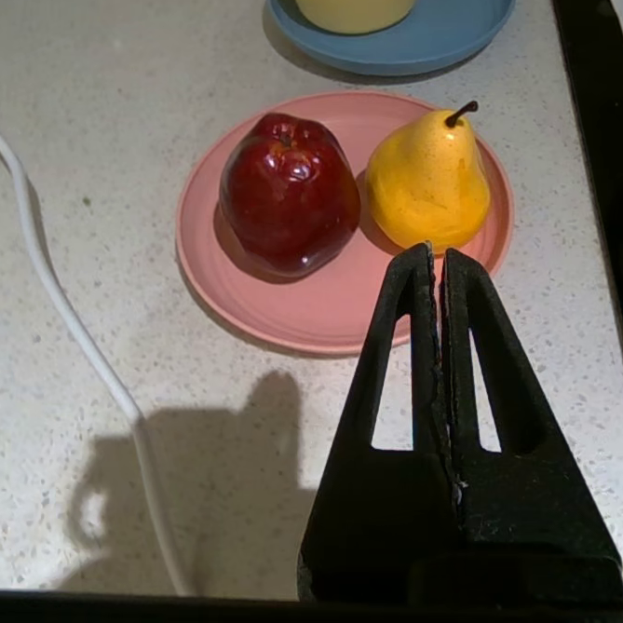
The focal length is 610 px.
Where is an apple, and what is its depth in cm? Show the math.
Position in the image: (288, 186)
Edge pixels: (250, 129), (329, 260)
Apparent span = sqrt((329 - 250)^2 + (260 - 129)^2) = 153 px
True span ≈ 8.1 cm
Distance from the camera = focal length * true span / apparent span = 610 * 8.1 / 153 = 32.3 cm
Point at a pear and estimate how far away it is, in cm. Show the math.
Position in the image: (425, 174)
Edge pixels: (366, 189), (484, 173)
Apparent span = sqrt((484 - 366)^2 + (189 - 173)^2) = 119 px
True span ≈ 6.7 cm
Distance from the camera = focal length * true span / apparent span = 610 * 6.7 / 119 = 34.3 cm
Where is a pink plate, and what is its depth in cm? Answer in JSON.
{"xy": [308, 314], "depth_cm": 35.4}
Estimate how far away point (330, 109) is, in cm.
43.4
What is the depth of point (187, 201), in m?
0.376
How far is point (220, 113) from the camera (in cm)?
45.8
